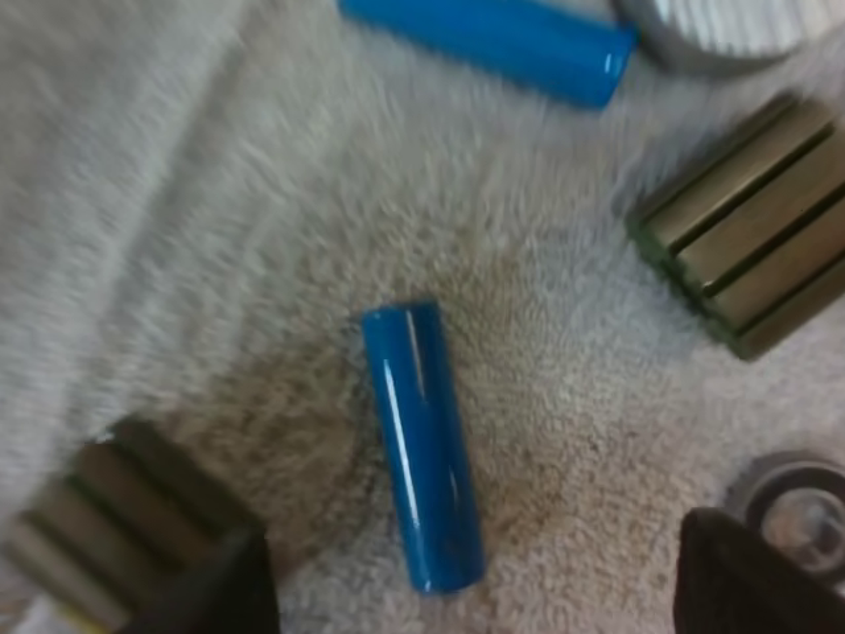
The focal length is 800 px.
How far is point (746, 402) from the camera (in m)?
0.177
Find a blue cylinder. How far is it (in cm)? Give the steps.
Location: (403, 336)
Edge pixels: (398, 305), (451, 591)
Span in pixels = sqrt((451 - 398)^2 + (591 - 305)^2) = 291 px
True span ≈ 6.1 cm
Distance = focal length * true span / span in pixels = 800 * 6.1 / 291 = 16.8 cm
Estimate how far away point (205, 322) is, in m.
0.184
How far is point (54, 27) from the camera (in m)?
0.183
